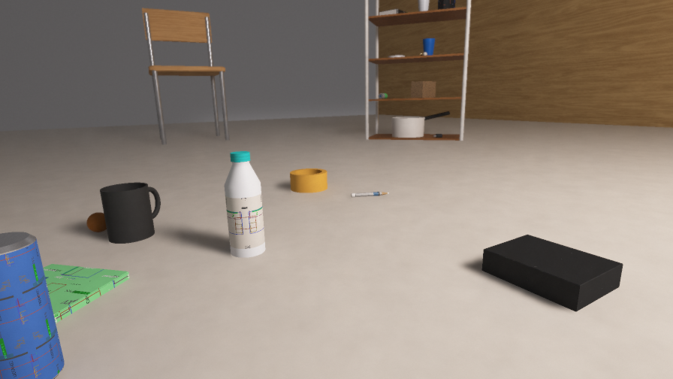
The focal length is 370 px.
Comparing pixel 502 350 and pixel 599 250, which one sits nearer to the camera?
pixel 502 350

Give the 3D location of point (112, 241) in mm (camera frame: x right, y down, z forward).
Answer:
(-403, 94, 666)

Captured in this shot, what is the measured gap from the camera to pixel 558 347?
1.191 ft

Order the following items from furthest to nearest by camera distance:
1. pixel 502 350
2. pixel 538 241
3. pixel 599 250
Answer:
1. pixel 599 250
2. pixel 538 241
3. pixel 502 350

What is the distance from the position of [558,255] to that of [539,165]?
939 millimetres

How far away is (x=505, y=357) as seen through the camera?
1.152ft

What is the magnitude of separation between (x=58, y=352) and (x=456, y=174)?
1.085 m

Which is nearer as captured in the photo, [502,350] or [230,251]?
[502,350]

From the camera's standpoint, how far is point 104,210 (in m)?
0.656

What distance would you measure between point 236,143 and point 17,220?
4.837 ft

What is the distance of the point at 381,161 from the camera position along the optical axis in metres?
1.470

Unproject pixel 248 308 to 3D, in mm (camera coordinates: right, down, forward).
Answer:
(-105, 143, 445)

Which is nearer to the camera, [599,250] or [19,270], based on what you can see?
[19,270]

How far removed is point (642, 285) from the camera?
0.477 m

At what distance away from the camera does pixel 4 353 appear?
0.302m

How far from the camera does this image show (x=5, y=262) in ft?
0.960

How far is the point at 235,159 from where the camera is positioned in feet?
1.861

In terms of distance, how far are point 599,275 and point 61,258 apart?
2.554 feet

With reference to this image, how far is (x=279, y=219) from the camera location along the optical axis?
77.9 cm

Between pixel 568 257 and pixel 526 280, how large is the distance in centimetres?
7.0

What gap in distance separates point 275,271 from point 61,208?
0.683 meters

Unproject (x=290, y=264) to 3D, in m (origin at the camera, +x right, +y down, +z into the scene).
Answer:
(-0.070, 0.114, 0.563)

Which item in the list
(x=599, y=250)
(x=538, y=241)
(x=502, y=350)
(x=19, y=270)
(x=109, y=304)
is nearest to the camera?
(x=19, y=270)
